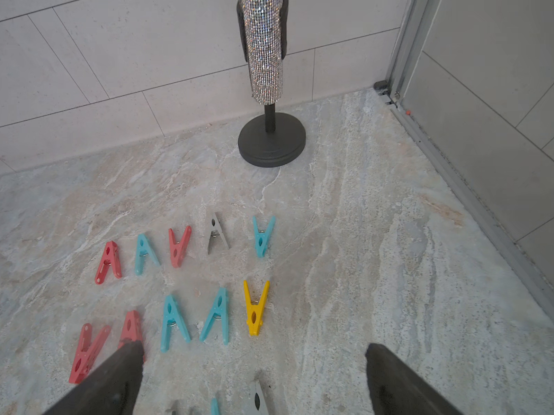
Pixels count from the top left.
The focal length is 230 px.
Operator: What is the distance between the camera and point [19, 127] in inches?
Robot: 15 inches
Operator: How far is the yellow peg @ [255, 308] from me, looking through this camera in inches?
Robot: 9 inches
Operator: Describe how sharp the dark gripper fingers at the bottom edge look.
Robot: Blurry and out of focus
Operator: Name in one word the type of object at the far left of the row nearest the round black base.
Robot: Clothespin
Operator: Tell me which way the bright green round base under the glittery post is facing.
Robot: The round base under the glittery post is black, not green.
Operator: Say the depth of point [122, 288]. (in inches)
Robot: 11 inches
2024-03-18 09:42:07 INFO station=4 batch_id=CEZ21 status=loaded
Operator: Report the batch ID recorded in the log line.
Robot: CEZ21
